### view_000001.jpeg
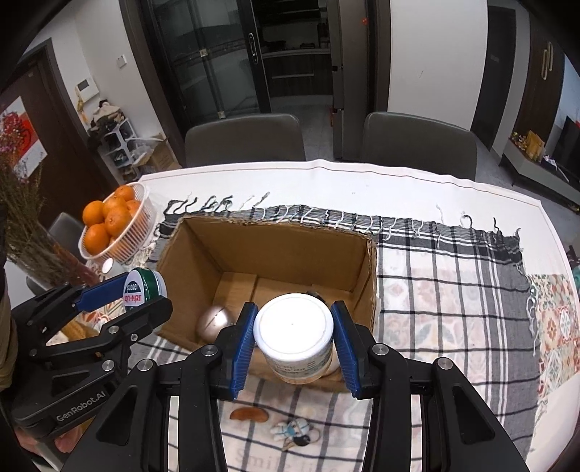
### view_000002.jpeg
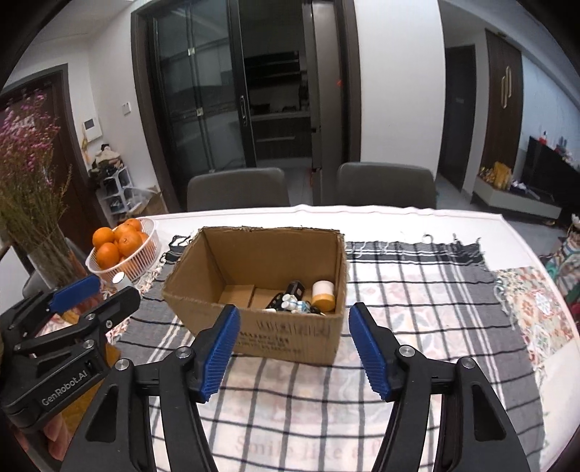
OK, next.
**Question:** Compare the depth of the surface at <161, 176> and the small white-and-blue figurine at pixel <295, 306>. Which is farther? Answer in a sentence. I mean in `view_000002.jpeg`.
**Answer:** Measured from the camera, the farther of the surface at <161, 176> and the small white-and-blue figurine at pixel <295, 306> is the surface at <161, 176>.

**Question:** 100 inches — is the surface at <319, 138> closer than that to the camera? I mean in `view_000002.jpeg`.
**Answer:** yes

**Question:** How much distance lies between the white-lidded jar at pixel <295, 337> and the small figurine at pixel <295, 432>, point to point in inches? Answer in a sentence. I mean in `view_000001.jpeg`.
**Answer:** The direct distance between the white-lidded jar at pixel <295, 337> and the small figurine at pixel <295, 432> works out to 8.7 inches.

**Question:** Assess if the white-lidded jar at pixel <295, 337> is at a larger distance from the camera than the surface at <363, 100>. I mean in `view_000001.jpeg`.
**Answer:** no

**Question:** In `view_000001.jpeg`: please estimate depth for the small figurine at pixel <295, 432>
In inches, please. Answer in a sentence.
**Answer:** The distance between the lens and the small figurine at pixel <295, 432> is 8.4 inches.

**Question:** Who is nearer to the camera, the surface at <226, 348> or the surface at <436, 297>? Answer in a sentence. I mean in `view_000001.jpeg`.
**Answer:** In the depth comparison of the surface at <226, 348> and the surface at <436, 297>, the closer one is the surface at <226, 348>.

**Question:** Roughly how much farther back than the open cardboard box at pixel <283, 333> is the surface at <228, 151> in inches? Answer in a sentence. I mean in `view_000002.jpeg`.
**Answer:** The distance from the camera to the surface at <228, 151> exceeds that to the open cardboard box at pixel <283, 333> by 49.0 inches.

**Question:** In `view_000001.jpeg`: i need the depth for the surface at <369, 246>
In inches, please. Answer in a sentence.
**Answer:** The estimated depth of the surface at <369, 246> from the camera is 8.3 inches.

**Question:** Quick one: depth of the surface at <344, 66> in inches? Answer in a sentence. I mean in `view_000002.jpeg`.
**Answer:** The camera is separated from the surface at <344, 66> by 40.8 inches.

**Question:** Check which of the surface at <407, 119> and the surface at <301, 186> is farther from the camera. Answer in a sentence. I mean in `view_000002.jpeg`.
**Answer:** Between the surface at <407, 119> and the surface at <301, 186>, the more distant from the lens is the surface at <301, 186>.

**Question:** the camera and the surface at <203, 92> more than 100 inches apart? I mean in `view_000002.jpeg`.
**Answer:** no

